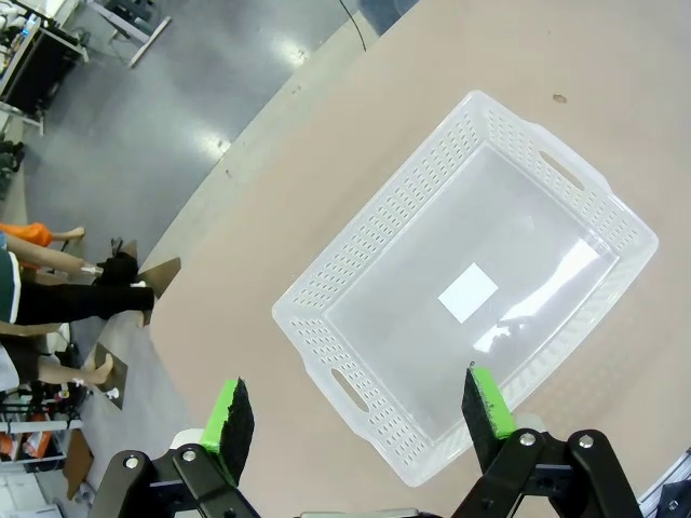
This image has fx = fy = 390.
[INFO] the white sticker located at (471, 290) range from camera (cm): 36.5
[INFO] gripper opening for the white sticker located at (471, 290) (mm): 35
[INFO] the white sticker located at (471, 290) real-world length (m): 0.051
